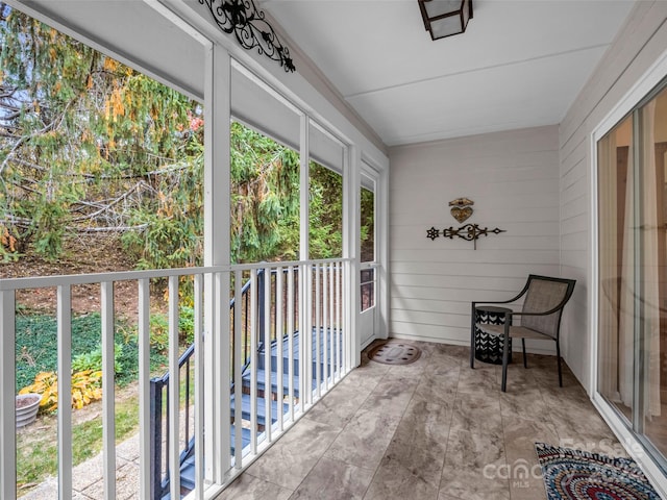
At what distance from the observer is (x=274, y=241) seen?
9.50ft

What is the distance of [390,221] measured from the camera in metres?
4.27

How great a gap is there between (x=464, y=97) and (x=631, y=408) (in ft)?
8.34

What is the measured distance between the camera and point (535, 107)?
10.3ft

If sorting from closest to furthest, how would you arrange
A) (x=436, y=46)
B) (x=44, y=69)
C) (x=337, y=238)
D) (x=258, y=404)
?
(x=44, y=69) → (x=436, y=46) → (x=258, y=404) → (x=337, y=238)

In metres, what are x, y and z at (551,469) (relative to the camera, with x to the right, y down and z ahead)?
(1.12, 1.13, 1.71)

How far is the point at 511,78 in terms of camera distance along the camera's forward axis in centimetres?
263

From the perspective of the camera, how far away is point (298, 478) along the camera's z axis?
5.39ft

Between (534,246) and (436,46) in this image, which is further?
(534,246)

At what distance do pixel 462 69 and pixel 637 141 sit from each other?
4.02ft

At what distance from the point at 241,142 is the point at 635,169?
8.49 ft

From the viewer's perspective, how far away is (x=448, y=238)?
3979 mm

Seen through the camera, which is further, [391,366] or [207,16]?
[391,366]

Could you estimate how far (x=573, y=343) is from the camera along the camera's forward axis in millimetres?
3002

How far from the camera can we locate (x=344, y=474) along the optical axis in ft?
5.49

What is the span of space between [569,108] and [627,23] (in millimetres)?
1307

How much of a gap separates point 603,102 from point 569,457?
2.27m

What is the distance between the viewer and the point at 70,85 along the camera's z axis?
4.51 feet

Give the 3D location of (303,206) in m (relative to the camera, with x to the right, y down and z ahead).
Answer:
(-0.22, -0.31, 2.42)

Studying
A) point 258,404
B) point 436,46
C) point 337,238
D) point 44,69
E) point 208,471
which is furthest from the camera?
point 337,238

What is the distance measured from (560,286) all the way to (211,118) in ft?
10.1

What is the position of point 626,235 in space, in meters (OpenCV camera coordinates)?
(1.73, -0.08, 1.96)

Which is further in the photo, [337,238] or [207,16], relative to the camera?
[337,238]
